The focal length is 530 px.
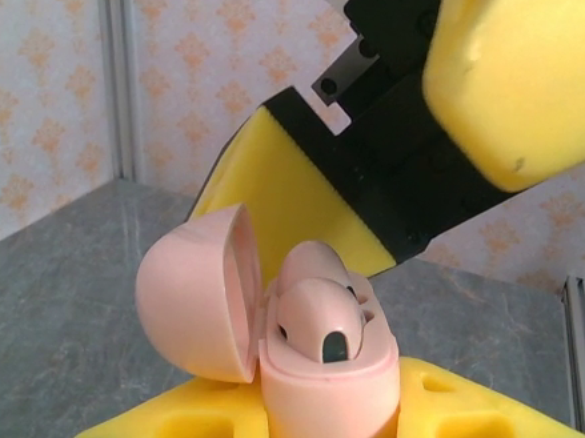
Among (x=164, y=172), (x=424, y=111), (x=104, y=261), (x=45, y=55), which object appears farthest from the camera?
(x=164, y=172)

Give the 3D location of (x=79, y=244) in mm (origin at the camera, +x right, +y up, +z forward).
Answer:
(-279, -33, 708)

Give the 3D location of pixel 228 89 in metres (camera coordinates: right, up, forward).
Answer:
(-0.096, 0.197, 0.796)

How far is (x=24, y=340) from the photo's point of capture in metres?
0.551

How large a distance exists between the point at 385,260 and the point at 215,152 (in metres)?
0.740

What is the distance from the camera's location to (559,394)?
20.59 inches

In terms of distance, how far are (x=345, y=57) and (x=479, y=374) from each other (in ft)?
1.561

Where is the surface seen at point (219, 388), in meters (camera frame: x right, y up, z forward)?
(-0.010, -0.024, 0.076)

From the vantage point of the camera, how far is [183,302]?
0.070m

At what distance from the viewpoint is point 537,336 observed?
0.599m

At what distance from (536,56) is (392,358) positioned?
0.043 meters

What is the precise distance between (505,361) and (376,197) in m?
0.488

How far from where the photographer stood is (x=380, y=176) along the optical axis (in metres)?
0.155

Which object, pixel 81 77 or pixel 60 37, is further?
pixel 81 77

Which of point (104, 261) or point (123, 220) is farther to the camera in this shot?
point (123, 220)

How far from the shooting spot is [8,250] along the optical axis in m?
0.686

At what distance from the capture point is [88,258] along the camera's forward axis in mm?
682

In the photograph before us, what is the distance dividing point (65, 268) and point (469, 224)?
0.538 metres

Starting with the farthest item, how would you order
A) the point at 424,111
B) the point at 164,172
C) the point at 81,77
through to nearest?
the point at 164,172, the point at 81,77, the point at 424,111

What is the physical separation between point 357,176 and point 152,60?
75.5cm

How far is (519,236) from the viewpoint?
71.4 cm

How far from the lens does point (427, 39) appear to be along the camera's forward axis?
0.129 metres

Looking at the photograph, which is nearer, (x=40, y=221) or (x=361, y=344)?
(x=361, y=344)
